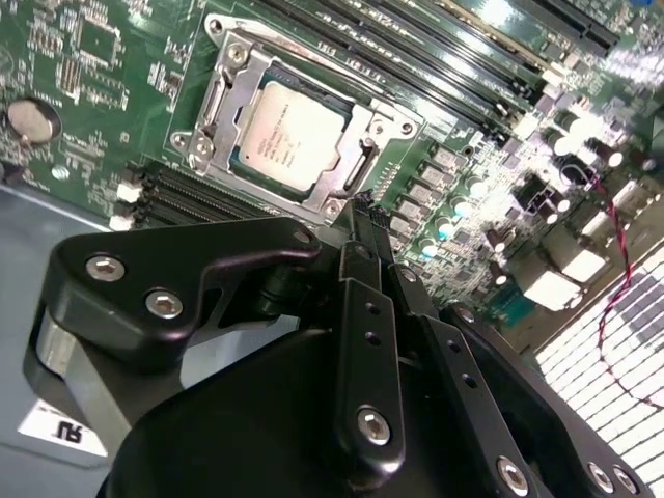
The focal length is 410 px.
From where the picture was taken, the thin silvery frame-shaped cpu cover at 234,99 is about 7.1 inches away.
As for the spot at pixel 535,367 and the spot at pixel 30,296, the farther away is the spot at pixel 535,367.
Comparing the spot at pixel 384,341 with the small square silvery-grey cpu at 288,135, the nearer to the camera is the spot at pixel 384,341.
Measured point to point, the spot at pixel 535,367 and the small square silvery-grey cpu at 288,135 are 6.8 inches apart.
Out of the green motherboard at 93,63 and the spot at pixel 121,303, the one further from the camera is the green motherboard at 93,63.
